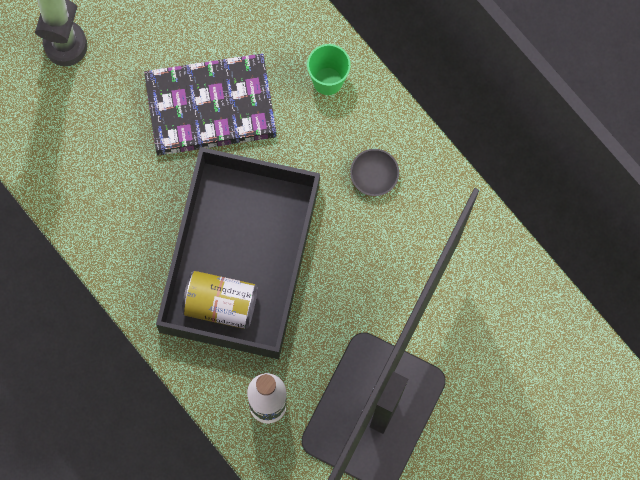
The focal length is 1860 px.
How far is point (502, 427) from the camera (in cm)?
299.1
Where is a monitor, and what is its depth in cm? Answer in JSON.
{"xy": [357, 382], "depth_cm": 299.4}
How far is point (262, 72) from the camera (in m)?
3.082
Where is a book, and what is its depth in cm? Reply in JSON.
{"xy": [210, 104], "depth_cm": 306.9}
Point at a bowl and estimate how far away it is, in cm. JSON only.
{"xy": [374, 172], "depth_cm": 307.8}
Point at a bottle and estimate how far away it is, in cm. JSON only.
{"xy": [267, 398], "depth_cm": 280.9}
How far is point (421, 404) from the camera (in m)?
2.987
